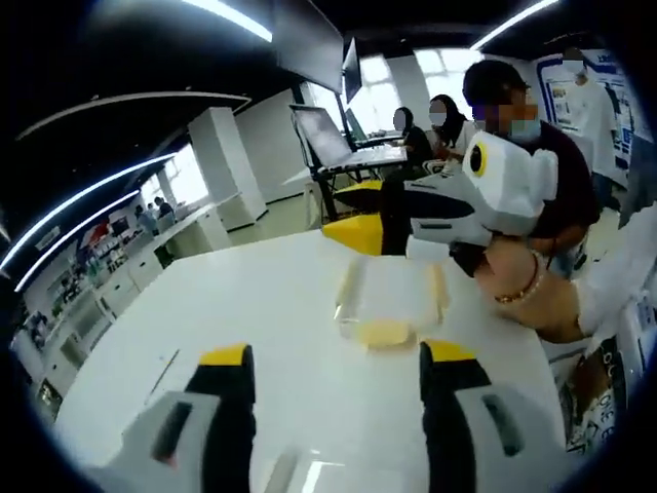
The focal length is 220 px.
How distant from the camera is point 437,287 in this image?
0.948 feet

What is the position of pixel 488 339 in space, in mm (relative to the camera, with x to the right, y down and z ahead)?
(177, 107, 183)

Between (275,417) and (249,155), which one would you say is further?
(249,155)

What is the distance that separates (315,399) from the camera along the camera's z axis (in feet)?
0.634

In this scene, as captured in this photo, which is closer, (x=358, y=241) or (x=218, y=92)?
(x=358, y=241)

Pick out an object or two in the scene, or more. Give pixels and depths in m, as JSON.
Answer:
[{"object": "big white table", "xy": [236, 308], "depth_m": 0.388}, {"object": "pale yellow latch", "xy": [387, 333], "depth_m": 0.247}, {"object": "storage box", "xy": [391, 301], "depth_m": 0.297}]

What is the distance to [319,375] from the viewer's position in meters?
0.222

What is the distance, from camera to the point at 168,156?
4.122 metres

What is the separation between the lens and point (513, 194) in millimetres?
105

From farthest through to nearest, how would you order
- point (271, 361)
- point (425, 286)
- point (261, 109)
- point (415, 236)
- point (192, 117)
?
point (261, 109), point (192, 117), point (425, 286), point (271, 361), point (415, 236)

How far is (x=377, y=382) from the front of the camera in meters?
0.194

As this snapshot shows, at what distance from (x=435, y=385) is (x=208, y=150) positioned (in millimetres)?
4628

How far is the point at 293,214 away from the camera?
380.7 centimetres

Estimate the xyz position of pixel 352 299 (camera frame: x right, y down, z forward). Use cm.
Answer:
(3.0, 8.3, 32.7)

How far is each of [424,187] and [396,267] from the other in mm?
196

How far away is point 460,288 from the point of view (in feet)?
0.882

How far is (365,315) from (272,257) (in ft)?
1.116

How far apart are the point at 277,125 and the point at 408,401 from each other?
16.514 ft
